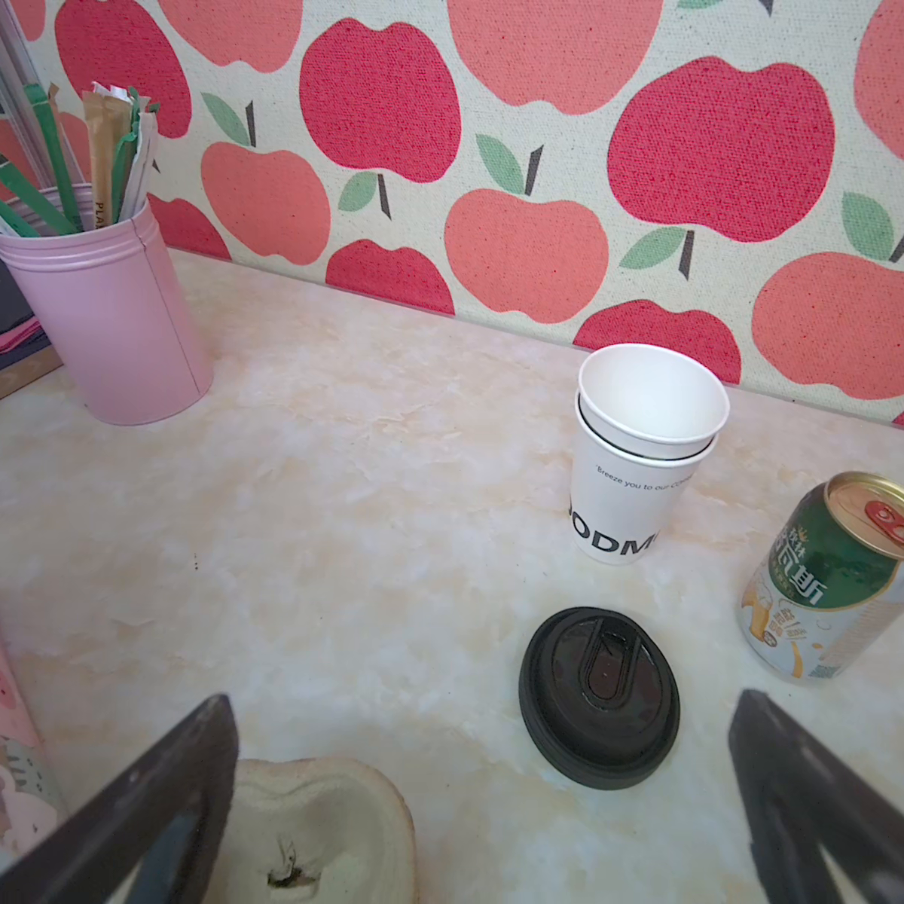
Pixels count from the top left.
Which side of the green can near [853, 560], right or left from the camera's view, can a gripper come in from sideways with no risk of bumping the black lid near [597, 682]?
right

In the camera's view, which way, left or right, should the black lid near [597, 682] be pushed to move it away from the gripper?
right

